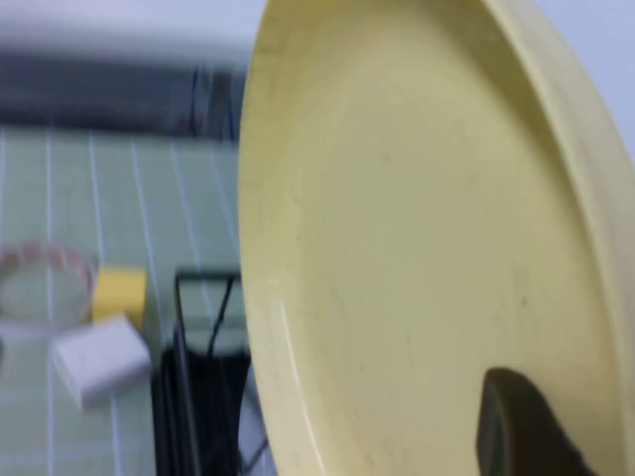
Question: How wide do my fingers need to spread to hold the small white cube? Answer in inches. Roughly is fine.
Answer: 2

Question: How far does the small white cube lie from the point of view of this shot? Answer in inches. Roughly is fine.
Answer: 16

